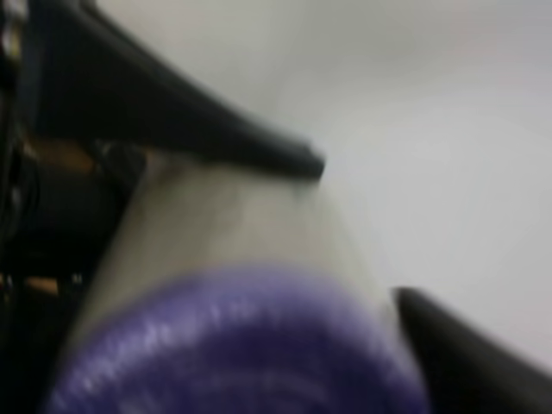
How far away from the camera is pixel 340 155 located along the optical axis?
326mm
